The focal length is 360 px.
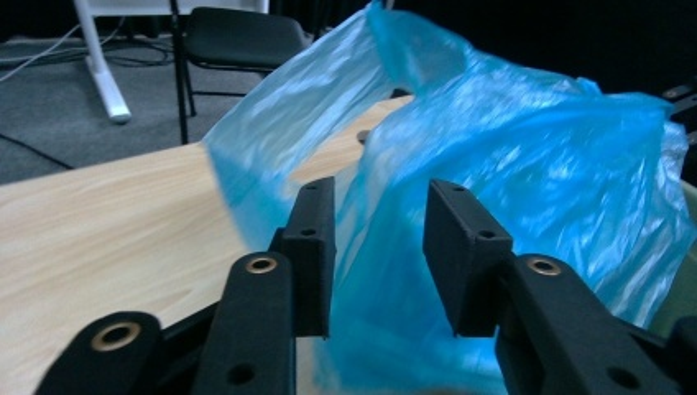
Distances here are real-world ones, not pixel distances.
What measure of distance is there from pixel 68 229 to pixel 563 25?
1.30 meters

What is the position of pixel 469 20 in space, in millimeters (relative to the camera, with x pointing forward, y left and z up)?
(1303, -443, 650)

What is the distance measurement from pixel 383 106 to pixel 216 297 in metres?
0.43

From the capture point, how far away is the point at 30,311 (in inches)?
10.70

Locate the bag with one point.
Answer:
(508, 165)

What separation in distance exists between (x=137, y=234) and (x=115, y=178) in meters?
0.09

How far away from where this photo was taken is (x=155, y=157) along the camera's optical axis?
417 millimetres

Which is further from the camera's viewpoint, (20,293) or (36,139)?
(36,139)

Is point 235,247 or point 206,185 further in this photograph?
point 206,185

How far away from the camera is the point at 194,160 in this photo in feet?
1.40

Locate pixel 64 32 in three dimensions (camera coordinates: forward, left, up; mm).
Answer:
(1630, 1305, 762)

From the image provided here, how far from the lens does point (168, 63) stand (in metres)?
1.72

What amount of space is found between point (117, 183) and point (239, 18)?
1.01 m

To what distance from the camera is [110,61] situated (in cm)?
164.4

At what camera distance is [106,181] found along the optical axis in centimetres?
37.5

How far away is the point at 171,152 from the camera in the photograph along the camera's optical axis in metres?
0.43

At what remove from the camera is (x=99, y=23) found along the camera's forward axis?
5.456 ft

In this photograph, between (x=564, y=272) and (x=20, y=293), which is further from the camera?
(x=20, y=293)
